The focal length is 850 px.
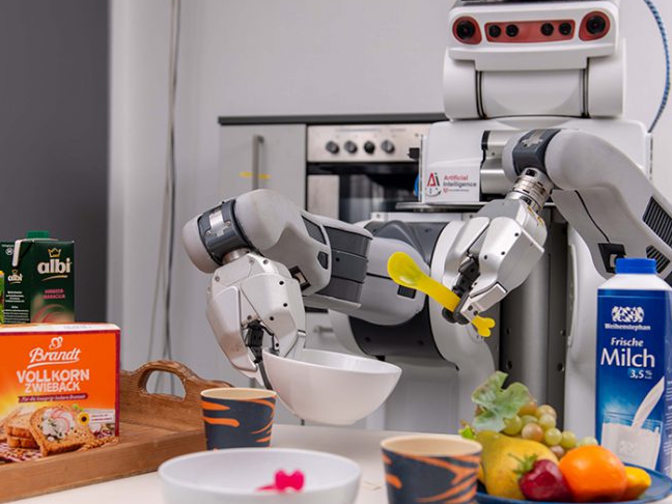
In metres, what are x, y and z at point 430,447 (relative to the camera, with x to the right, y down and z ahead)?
(0.07, 0.14, 0.63)

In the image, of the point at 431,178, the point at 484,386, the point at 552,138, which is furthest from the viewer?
the point at 431,178

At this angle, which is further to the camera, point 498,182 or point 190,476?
point 498,182

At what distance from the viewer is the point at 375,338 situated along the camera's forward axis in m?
1.55

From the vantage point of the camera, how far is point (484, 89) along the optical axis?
1.56 metres

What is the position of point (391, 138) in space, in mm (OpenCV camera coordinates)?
(181, -372, 2800)

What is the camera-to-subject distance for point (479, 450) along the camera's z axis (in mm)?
615

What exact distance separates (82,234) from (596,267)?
2.19m

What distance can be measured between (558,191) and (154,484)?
26.1 inches

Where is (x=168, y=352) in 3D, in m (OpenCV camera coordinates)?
(-0.64, 0.38, 3.27)

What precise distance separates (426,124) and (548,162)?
1794 millimetres

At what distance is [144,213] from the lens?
3289mm

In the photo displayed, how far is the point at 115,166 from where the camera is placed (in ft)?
10.7

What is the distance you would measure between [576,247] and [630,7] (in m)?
1.77

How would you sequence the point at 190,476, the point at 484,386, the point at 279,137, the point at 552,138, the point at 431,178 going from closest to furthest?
the point at 190,476, the point at 484,386, the point at 552,138, the point at 431,178, the point at 279,137

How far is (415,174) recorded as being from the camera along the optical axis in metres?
2.87

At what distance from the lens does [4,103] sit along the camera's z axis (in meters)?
2.56

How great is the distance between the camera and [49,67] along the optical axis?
279 centimetres

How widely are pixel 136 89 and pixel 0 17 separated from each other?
788 millimetres

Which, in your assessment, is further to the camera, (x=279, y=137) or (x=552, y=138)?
(x=279, y=137)

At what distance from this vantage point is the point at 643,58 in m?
2.93

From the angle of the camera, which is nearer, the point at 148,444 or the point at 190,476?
the point at 190,476

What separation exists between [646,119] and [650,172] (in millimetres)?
1483
